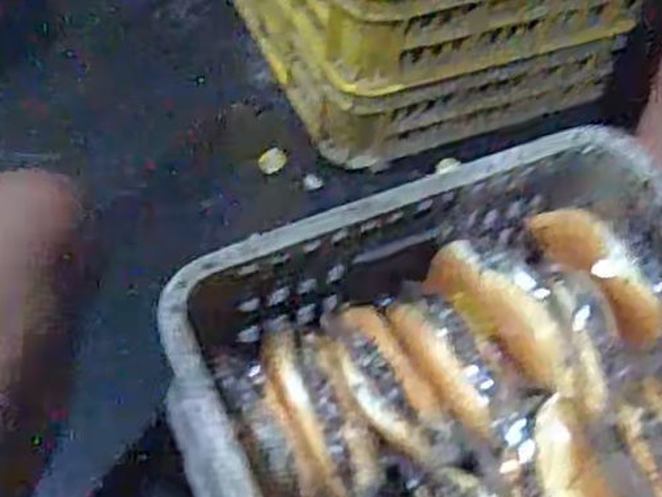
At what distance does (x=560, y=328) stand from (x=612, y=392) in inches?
2.86

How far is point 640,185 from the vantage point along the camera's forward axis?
2.146ft

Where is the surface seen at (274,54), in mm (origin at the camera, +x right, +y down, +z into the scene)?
(-71, -245, 1017)

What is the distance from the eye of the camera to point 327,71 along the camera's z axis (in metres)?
0.869

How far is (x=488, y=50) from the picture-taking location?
87.6 cm

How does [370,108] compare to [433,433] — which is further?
[370,108]

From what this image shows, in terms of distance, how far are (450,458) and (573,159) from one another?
0.836 ft

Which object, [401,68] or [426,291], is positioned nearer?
[426,291]

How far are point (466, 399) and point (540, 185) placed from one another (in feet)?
0.629

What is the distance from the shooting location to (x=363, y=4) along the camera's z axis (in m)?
0.779

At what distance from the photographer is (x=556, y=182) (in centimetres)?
67.0

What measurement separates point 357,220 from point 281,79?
1.463ft

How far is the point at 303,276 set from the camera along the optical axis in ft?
2.124

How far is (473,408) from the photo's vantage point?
0.592 metres

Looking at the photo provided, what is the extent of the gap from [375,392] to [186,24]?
76.1 centimetres

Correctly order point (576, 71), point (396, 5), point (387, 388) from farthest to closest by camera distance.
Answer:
point (576, 71) → point (396, 5) → point (387, 388)

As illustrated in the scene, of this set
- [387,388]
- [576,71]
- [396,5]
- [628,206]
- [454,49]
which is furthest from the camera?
[576,71]

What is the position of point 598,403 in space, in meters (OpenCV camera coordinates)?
(0.197, 0.113, 0.620)

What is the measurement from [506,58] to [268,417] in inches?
20.57

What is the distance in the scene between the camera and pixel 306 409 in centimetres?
55.9

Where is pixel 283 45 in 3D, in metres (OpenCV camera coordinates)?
(-0.059, -0.254, 1.007)

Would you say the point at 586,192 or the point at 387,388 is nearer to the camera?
the point at 387,388

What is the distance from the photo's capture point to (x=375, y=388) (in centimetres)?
59.2
